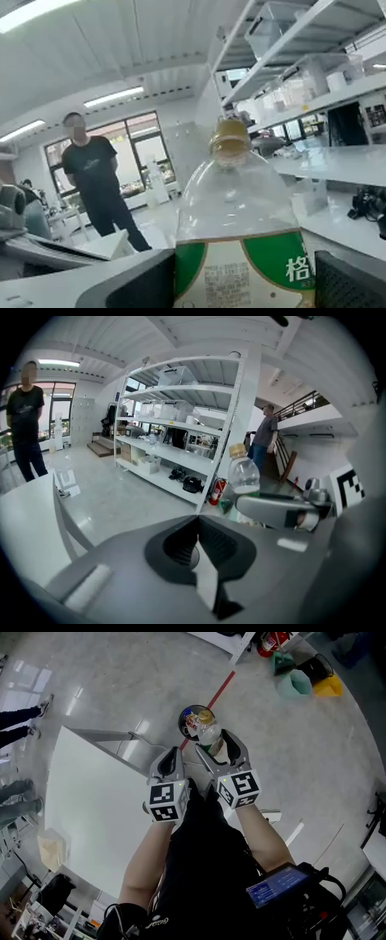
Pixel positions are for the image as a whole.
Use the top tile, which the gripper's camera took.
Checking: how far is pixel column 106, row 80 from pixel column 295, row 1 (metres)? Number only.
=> 3.19
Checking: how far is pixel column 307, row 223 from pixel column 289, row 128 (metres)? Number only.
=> 5.67
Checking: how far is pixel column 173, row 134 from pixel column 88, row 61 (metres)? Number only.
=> 2.60
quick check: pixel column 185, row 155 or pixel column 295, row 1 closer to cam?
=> pixel column 295, row 1
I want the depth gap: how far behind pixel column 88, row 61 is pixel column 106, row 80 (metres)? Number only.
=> 0.49
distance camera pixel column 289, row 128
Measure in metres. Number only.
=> 5.97
